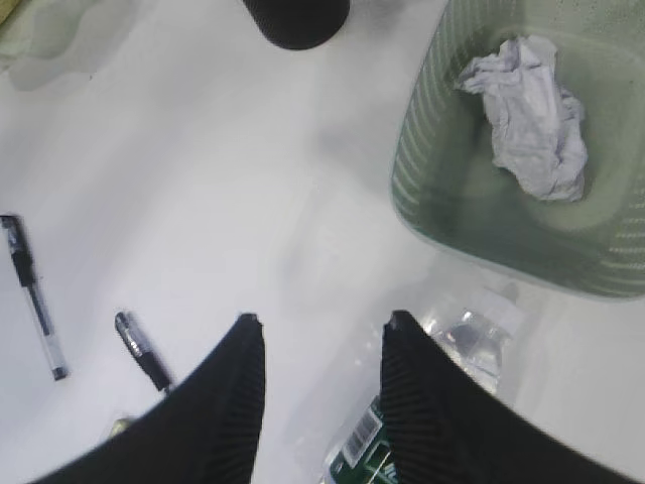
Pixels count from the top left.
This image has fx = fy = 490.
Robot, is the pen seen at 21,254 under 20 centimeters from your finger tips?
no
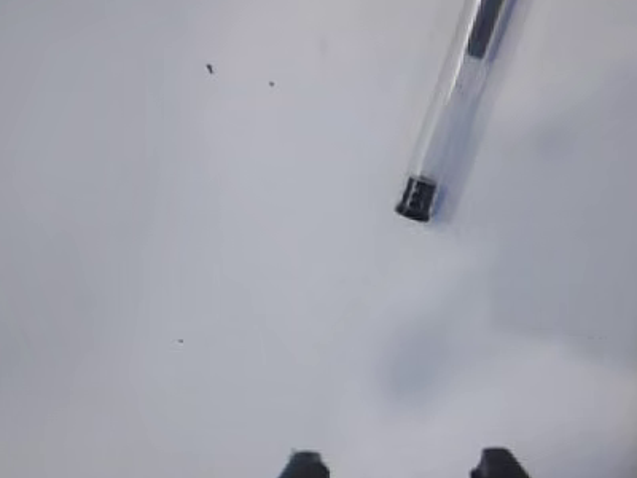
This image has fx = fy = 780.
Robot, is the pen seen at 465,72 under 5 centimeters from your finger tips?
no
